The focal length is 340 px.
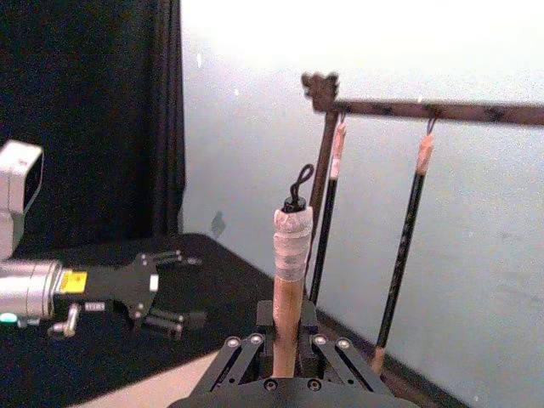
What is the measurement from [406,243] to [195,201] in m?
0.75

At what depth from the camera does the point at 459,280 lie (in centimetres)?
41.0

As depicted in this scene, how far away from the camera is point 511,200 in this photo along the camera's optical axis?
1.183 ft

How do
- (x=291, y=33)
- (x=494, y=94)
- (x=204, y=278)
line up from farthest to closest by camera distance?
(x=204, y=278) > (x=291, y=33) > (x=494, y=94)

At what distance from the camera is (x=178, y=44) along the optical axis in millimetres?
899

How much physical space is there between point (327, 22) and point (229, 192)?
1.382 ft

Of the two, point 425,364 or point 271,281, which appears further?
point 271,281

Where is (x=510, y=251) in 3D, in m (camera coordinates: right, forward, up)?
(0.265, 0.365, -0.052)

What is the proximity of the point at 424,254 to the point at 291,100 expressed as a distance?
34.9 centimetres

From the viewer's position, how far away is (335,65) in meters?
0.53

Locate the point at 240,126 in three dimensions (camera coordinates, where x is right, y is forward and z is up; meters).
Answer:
(-0.067, 0.743, 0.173)

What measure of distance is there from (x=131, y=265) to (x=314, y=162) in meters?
0.34

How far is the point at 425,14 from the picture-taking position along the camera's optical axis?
416mm

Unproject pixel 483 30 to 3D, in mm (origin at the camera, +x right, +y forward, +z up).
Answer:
(237, 370, 194)

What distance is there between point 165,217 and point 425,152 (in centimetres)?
84.2

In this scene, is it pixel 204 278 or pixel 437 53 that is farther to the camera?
pixel 204 278

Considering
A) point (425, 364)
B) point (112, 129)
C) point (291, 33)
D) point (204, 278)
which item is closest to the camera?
point (425, 364)

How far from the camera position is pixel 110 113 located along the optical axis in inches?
33.22

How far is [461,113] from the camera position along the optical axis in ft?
0.77

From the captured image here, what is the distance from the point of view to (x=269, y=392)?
3.71 inches

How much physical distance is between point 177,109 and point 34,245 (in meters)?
0.49

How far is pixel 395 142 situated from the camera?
46.1 cm

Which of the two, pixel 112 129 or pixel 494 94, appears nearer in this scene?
pixel 494 94
